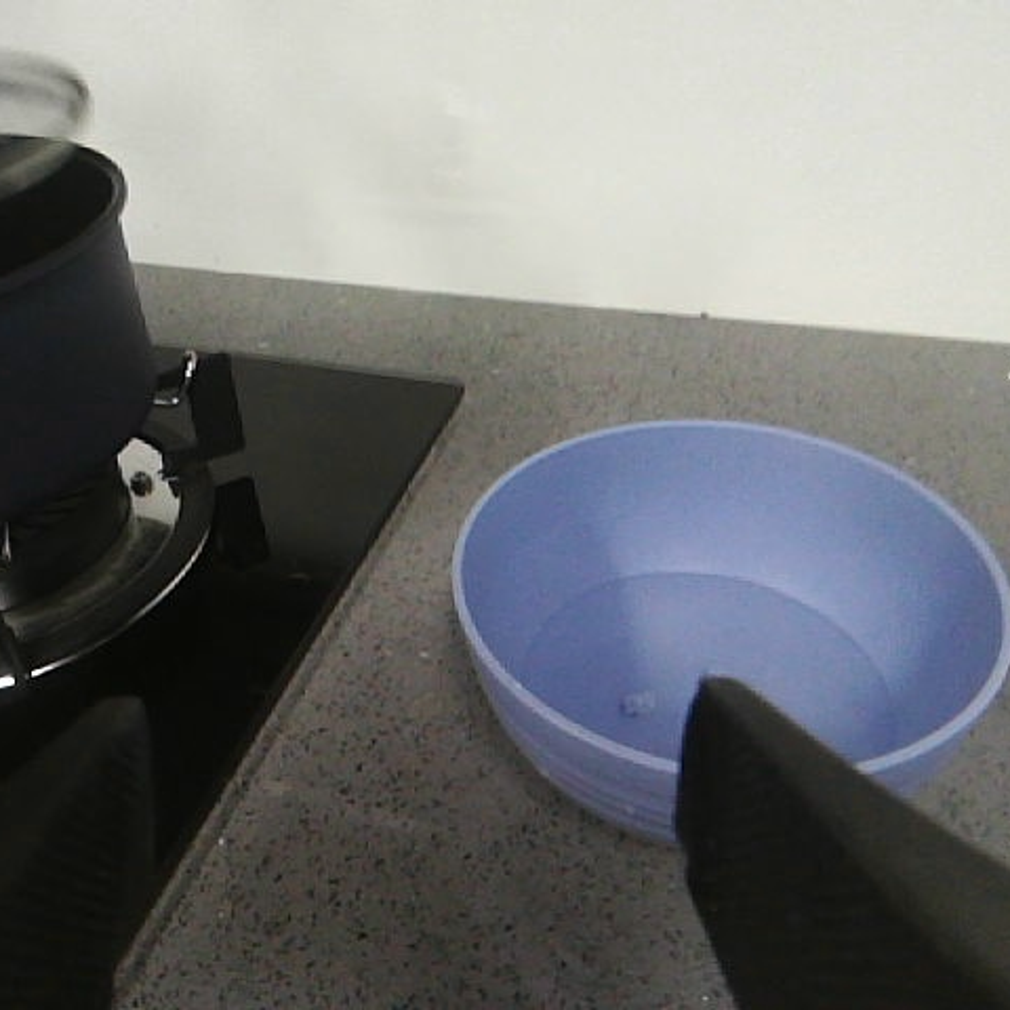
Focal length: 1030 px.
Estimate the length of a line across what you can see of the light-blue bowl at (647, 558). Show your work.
True span ≈ 14.4 cm
Edge pixels: (476, 666), (998, 562)
Apparent span = √((998 - 476)² + (666 - 562)²) = 532 px
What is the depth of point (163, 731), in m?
0.34
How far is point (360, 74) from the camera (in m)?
0.55
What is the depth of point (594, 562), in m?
0.36
